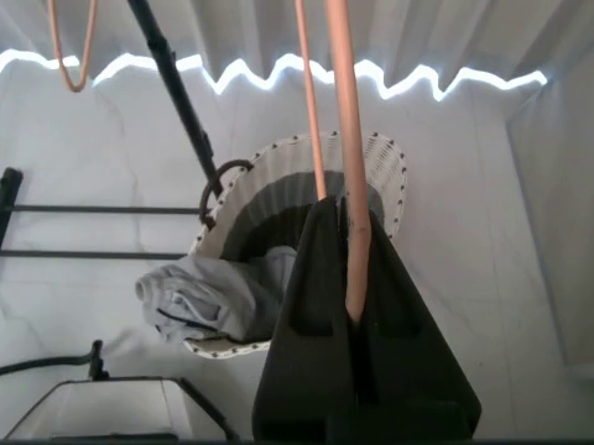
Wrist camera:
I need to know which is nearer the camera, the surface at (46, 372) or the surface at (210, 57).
The surface at (46, 372).

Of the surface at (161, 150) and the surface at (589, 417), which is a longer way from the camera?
The surface at (161, 150).

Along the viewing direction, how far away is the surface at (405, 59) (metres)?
About 1.30 m.

